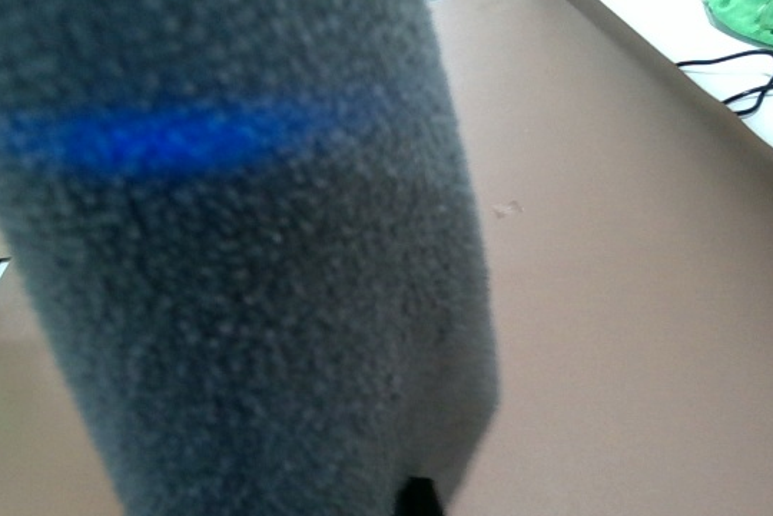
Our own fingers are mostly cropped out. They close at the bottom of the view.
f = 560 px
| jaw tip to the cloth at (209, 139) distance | 11.8 centimeters |
